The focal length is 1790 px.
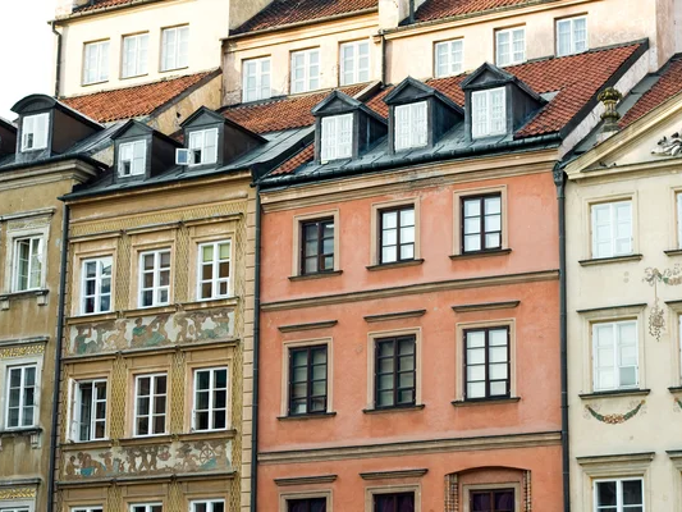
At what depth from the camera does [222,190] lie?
44290 millimetres

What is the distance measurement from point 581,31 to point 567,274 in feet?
33.1

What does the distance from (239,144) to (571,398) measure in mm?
12417

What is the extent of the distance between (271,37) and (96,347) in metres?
11.6

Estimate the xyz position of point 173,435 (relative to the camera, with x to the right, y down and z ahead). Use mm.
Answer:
(-4034, 4327, 43125)

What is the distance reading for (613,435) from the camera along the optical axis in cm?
3739

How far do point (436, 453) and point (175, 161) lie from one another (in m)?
11.6

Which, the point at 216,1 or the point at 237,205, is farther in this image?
the point at 216,1

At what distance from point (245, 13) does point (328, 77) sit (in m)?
4.17

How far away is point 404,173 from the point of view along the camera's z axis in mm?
41514

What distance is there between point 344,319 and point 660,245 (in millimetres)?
7820

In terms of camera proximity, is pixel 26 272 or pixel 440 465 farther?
pixel 26 272

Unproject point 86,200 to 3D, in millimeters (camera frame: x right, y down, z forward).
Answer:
(-6567, -1436, 46198)

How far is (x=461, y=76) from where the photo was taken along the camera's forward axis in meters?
47.6

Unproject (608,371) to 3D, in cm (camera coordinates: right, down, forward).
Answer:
(566, 245, 3799)

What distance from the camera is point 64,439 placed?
44.7 m

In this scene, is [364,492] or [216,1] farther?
[216,1]

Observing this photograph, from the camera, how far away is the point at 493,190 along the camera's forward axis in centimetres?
4031

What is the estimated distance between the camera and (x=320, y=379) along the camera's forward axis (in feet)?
137

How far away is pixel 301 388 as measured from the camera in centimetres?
4196

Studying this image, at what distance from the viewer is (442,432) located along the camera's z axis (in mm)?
39457
